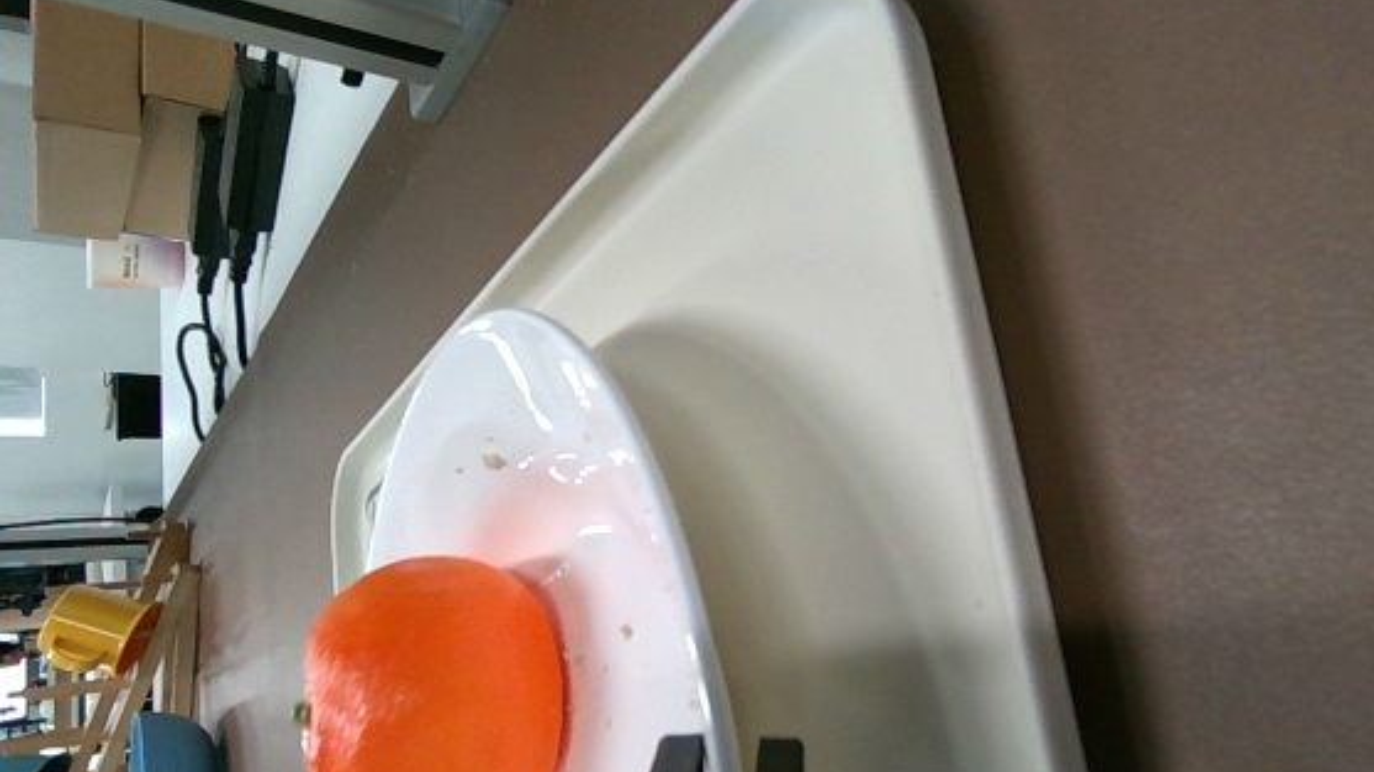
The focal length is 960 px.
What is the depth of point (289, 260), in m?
0.595
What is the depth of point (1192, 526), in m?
0.124
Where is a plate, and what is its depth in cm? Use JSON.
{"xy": [571, 496], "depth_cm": 23.0}
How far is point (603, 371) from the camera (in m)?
0.171
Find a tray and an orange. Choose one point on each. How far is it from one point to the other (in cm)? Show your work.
Tray: pixel (817, 346), depth ≈ 17.9 cm
Orange: pixel (435, 709), depth ≈ 21.3 cm
Difference across the image ≈ 11.5 cm
Depth difference = 21.3 - 17.9 = 3.4 cm
Distance = √(difference across the image² + depth difference²) = √(11.5² + 3.4²) = 12.0 cm
